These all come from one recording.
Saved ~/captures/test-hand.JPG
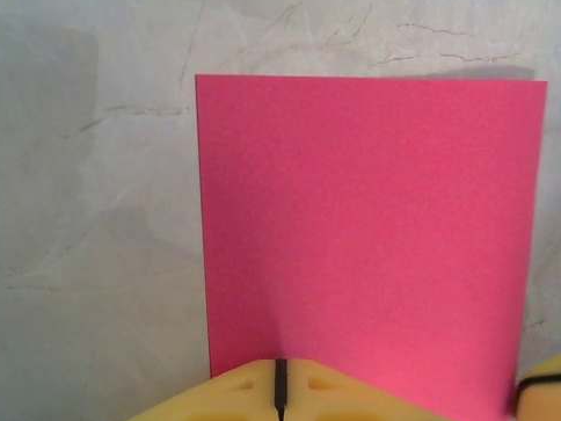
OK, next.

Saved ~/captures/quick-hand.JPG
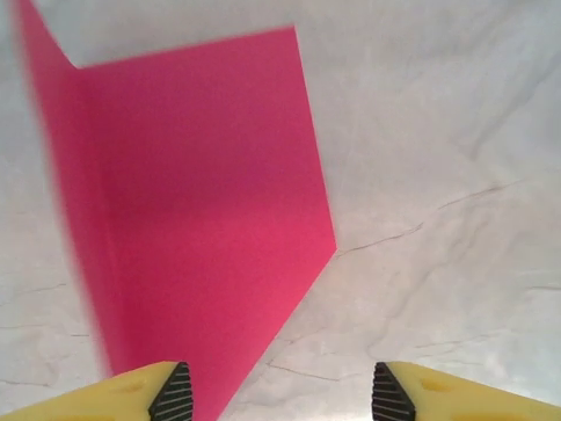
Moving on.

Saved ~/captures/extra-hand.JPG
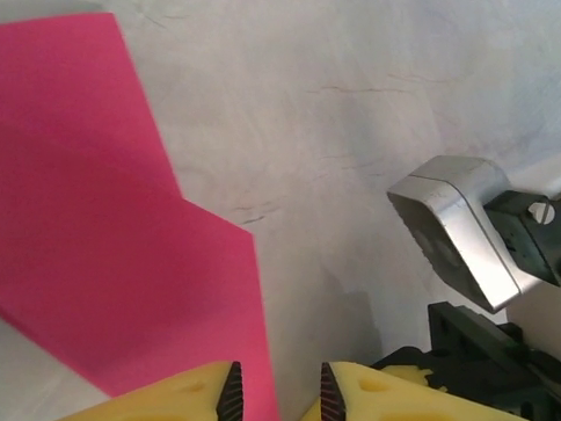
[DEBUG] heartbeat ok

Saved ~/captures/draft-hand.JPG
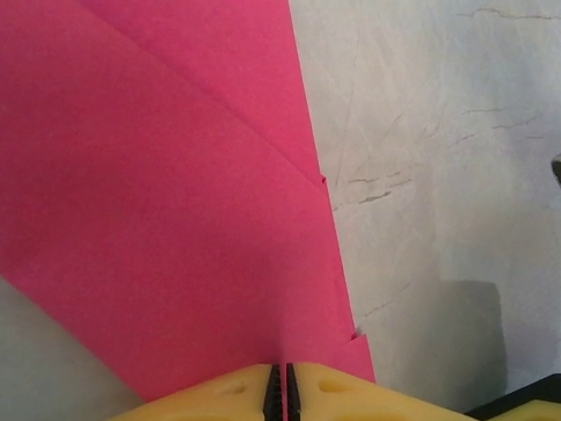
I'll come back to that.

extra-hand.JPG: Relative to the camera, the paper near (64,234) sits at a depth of 11.0cm.
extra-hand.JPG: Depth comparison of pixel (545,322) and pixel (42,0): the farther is pixel (545,322).
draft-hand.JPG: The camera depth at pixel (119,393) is 7.7cm.
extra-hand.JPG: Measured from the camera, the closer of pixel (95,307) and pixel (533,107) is pixel (95,307).
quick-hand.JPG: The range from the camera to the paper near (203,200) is 19.4cm.
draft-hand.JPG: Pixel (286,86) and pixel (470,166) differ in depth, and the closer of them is pixel (286,86).
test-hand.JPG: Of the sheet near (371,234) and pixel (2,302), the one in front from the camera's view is pixel (2,302).
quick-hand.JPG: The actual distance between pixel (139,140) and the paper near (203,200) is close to 3.7cm.
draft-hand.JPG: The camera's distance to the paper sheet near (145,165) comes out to 7.5cm.
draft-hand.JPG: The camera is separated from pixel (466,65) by 12.2cm.
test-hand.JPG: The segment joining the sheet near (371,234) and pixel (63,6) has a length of 7.1cm.
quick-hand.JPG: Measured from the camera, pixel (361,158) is 19.4cm away.
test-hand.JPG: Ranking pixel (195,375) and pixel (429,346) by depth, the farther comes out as pixel (429,346).
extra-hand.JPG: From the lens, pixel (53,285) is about 10.9cm away.
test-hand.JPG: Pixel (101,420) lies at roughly 7.6cm from the camera.
